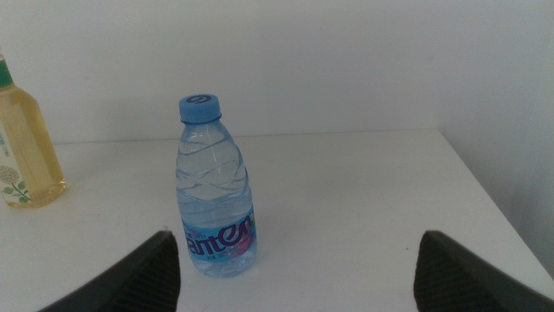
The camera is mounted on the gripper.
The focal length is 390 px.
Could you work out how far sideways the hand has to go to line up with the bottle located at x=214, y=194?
2.3 inches to the left, approximately.

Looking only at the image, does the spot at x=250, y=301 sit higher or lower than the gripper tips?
In the image, the spot at x=250, y=301 appears lower than the gripper tips.

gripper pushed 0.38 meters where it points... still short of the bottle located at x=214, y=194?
no

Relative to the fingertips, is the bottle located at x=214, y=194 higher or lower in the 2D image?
The bottle located at x=214, y=194 is higher in the 2D image.

